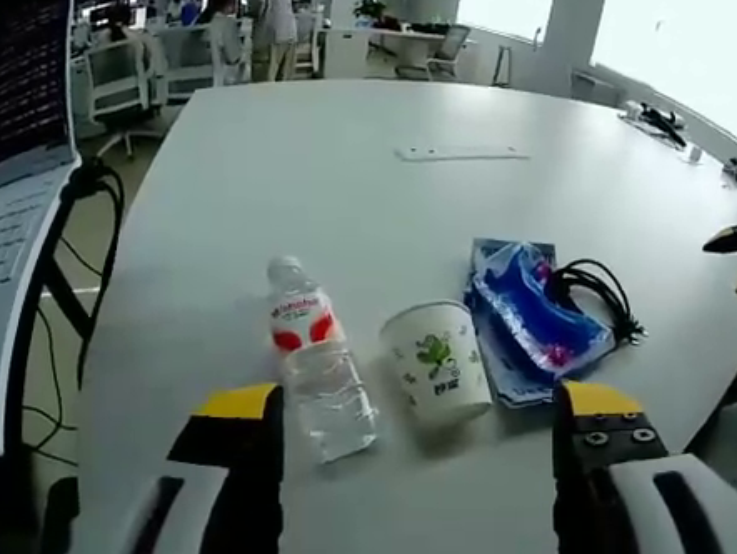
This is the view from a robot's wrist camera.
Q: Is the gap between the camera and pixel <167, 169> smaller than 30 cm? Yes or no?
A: No
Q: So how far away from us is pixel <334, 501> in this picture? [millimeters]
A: It's about 204 mm away.
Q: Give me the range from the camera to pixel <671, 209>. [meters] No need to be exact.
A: Estimated at 0.55 m.
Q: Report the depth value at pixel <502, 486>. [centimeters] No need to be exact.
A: Looks like 21 cm.
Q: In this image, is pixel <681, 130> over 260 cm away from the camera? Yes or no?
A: No
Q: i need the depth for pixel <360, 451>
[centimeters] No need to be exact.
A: Around 23 cm.
